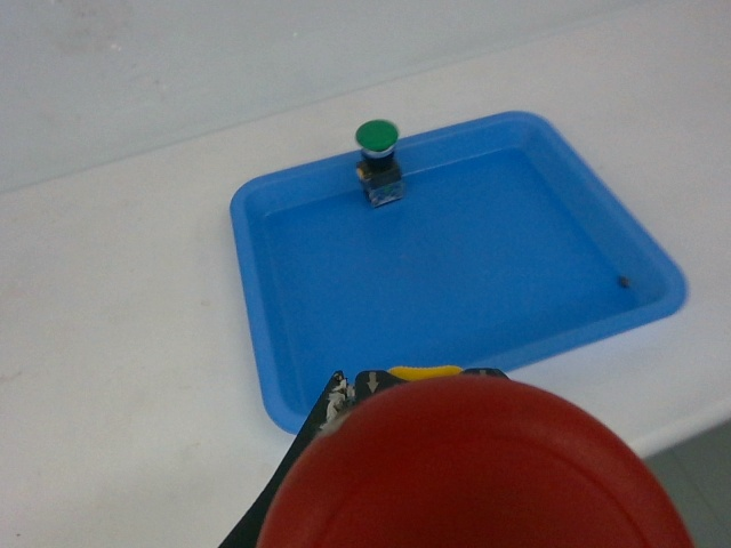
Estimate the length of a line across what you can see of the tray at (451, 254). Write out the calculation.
Real size ≈ 32.2 cm
Opposite edges: (248, 312), (621, 206)
Size in pixels = sqrt((621 - 248)^2 + (312 - 206)^2) = 388 px
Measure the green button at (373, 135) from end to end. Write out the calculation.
Real size ≈ 3.6 cm
Opposite edges: (355, 135), (398, 135)
Size in pixels = 398 - 355 = 43 px
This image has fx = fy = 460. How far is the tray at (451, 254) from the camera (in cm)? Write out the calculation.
Distance = focal length * real size / size in pixels = 460 * 32.2 / 388 = 38.2 cm
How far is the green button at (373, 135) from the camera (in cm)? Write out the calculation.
Distance = focal length * real size / size in pixels = 460 * 3.6 / 43 = 38.5 cm
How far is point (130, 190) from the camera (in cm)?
49.6
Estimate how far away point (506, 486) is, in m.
0.07
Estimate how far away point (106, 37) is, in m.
0.48
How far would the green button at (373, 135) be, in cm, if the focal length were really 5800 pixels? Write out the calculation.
Distance = focal length * real size / size in pixels = 5800 * 3.6 / 43 = 485.6 cm
